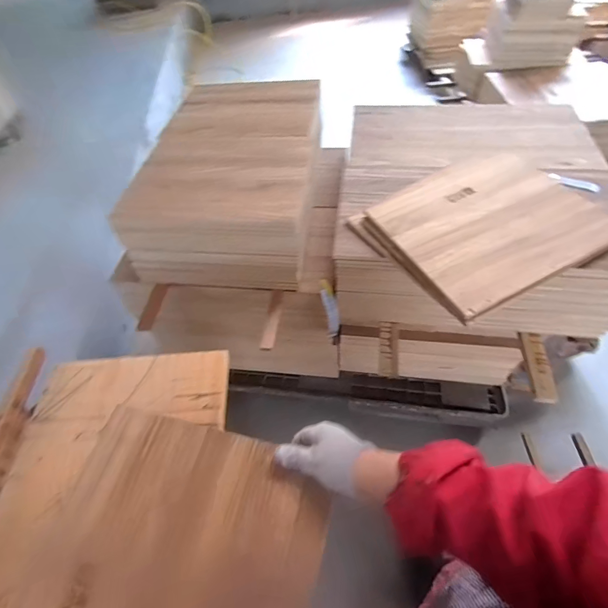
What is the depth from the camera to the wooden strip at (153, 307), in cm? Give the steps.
Edge pixels: (163, 284), (142, 331)
Physical span parallel to the image plane ~ 13.5 cm
Span in the image = sqrt((163 - 142)**2 + (331 - 284)**2) = 51 px
Focal length ~ 360 px
Distance = focal length * physical span / span in the image = 360 * 13.5 / 51 = 95.3 cm
